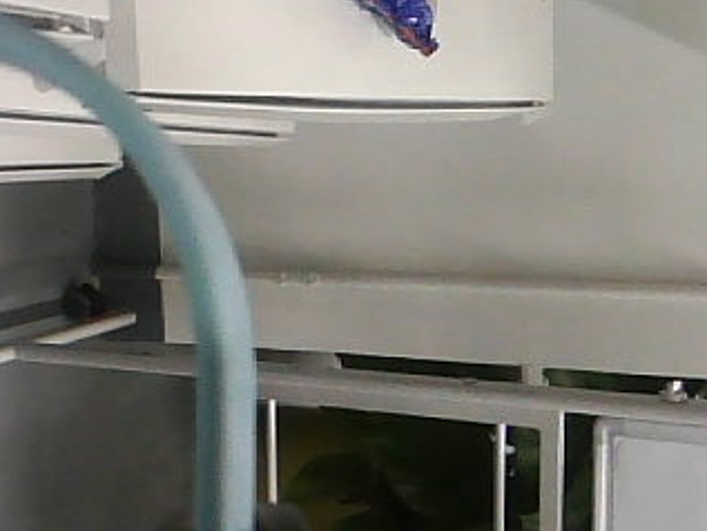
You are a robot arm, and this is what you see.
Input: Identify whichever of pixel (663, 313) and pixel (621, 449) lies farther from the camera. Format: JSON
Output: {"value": "pixel (663, 313)"}
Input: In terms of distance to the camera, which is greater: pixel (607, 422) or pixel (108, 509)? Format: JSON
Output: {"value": "pixel (108, 509)"}
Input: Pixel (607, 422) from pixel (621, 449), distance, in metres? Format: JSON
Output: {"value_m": 0.03}
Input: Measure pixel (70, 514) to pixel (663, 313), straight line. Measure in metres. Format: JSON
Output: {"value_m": 0.88}
